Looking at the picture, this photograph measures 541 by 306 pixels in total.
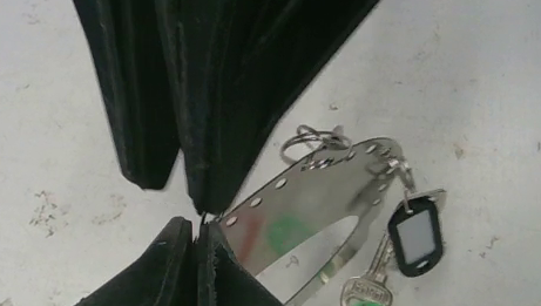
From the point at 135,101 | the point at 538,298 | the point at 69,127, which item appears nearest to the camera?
the point at 135,101

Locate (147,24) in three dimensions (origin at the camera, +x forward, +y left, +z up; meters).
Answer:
(0.119, 0.029, 0.031)

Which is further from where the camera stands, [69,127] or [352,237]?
[69,127]

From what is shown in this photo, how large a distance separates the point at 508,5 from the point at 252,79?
317 mm

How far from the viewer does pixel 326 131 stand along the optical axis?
324 millimetres

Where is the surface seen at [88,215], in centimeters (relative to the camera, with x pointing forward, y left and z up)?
(32.3, 12.0, -4.1)

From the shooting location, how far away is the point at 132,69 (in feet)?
0.395

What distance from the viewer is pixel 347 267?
0.282 metres

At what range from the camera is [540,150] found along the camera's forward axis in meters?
0.305

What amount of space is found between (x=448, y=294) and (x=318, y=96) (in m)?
0.150

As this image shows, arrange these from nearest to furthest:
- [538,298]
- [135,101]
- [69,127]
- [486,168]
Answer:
1. [135,101]
2. [538,298]
3. [486,168]
4. [69,127]

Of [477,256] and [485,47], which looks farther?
[485,47]

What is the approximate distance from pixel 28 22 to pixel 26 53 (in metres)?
0.040

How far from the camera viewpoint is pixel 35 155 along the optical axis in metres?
0.358

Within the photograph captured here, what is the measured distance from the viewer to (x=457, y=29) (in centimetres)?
36.4

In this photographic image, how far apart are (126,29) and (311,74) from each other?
0.048 metres

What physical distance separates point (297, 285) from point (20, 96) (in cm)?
27.3

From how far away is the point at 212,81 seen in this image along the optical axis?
10.5 cm

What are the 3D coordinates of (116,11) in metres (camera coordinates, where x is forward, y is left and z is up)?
(0.113, 0.035, 0.032)

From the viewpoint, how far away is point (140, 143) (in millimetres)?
129

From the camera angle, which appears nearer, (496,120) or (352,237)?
(352,237)

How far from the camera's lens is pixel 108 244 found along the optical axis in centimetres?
31.0

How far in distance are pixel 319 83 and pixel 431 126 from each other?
0.078 m
